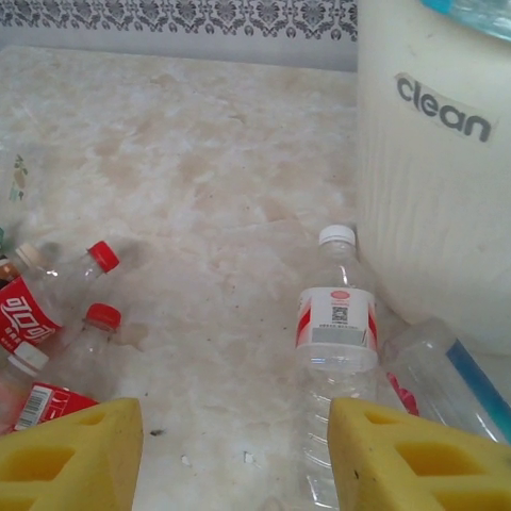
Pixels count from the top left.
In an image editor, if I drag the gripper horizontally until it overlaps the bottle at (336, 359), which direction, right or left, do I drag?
right
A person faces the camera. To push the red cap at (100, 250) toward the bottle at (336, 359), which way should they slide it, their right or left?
left
